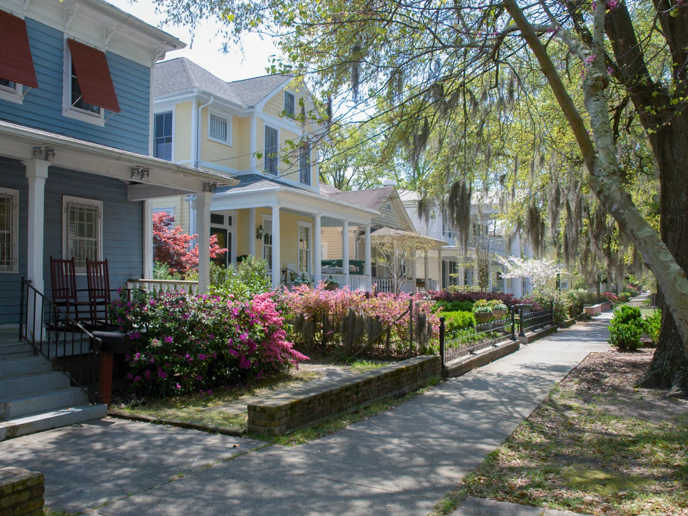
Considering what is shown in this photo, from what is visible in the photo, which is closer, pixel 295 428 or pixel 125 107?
pixel 295 428

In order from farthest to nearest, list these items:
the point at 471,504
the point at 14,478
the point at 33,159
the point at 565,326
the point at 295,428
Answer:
the point at 565,326 > the point at 33,159 > the point at 295,428 > the point at 471,504 > the point at 14,478

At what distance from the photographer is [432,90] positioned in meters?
10.5

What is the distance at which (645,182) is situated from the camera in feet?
57.5

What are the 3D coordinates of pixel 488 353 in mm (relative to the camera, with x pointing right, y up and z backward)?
(3240, -2146, -12379)

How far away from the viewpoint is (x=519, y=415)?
7.38 meters

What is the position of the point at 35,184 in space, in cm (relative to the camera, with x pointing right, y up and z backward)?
(-428, 101, -765)

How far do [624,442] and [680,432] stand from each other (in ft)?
2.89

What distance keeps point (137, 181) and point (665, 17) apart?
9.31 m

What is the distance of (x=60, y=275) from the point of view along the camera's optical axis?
9.34m

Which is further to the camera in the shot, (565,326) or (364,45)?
(565,326)

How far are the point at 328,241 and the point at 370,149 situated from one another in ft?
22.6

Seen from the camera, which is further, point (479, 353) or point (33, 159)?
point (479, 353)

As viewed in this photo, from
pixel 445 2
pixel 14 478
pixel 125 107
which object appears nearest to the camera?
pixel 14 478

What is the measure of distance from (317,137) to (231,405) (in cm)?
622

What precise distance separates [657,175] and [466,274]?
26.8 metres

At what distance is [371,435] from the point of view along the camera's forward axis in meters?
6.24

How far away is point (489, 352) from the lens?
1247 cm

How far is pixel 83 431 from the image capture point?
20.2 feet

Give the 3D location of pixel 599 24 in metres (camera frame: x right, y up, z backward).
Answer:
(3.08, 2.81, -6.67)

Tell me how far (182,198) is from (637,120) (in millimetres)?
13028

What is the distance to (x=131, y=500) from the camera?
422 centimetres

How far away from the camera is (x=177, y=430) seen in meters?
6.19
